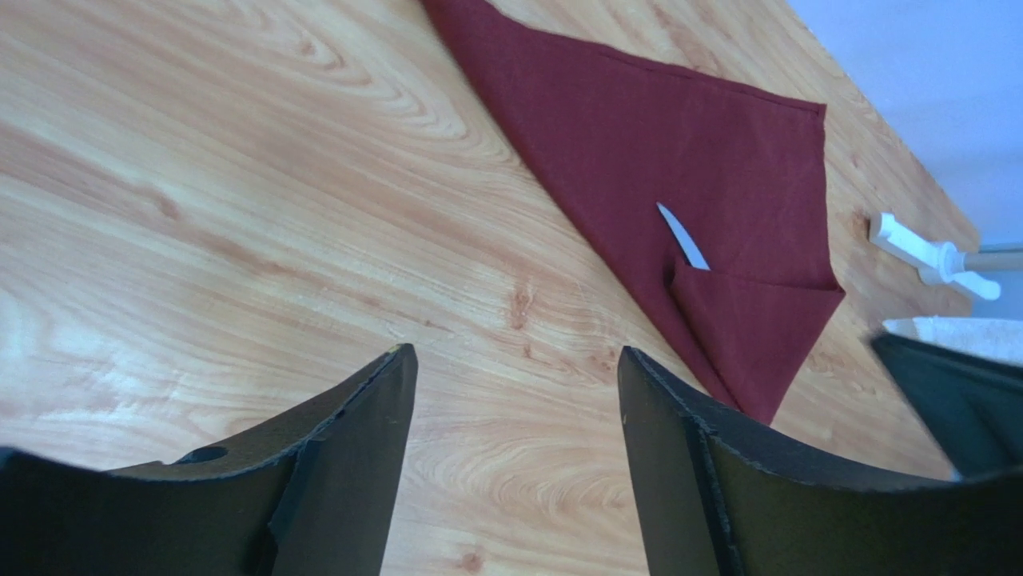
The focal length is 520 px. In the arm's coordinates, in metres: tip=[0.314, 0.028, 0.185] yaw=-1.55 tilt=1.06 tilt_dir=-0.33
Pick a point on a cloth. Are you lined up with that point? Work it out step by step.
Cloth: at (637, 133)
Where the gripper would land if lowered vertically: (356, 344)
Gap right in the image ~ 0.215 m
Gap up in the image ~ 0.171 m
Image right, in the arm's axes = (cos(yaw), sin(yaw)) = (cos(-1.55), sin(-1.55)) = (0.021, -1.000)
Image up, in the arm's axes = (-sin(yaw), cos(yaw)) = (1.000, 0.021)
Move = gap right * image right + gap up * image up = 0.215 * (0.021, -1.000) + 0.171 * (1.000, 0.021) = (0.176, -0.211) m
New position = tip + move = (0.314, 0.028) + (0.176, -0.211) = (0.490, -0.183) m
Length of the move = sqrt(0.176**2 + (-0.211)**2) = 0.275 m
Lined up (within 0.02 m)? 0.275 >= 0.02, so no
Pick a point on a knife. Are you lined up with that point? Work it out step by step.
Knife: at (694, 257)
Where the gripper would land if lowered vertically: (356, 344)
Gap right in the image ~ 0.284 m
Gap up in the image ~ 0.077 m
Image right, in the arm's axes = (cos(yaw), sin(yaw)) = (cos(-1.55), sin(-1.55)) = (0.021, -1.000)
Image up, in the arm's axes = (-sin(yaw), cos(yaw)) = (1.000, 0.021)
Move = gap right * image right + gap up * image up = 0.284 * (0.021, -1.000) + 0.077 * (1.000, 0.021) = (0.083, -0.282) m
New position = tip + move = (0.314, 0.028) + (0.083, -0.282) = (0.397, -0.254) m
Length of the move = sqrt(0.083**2 + (-0.282)**2) = 0.294 m
Lined up (within 0.02 m)? 0.294 >= 0.02, so no
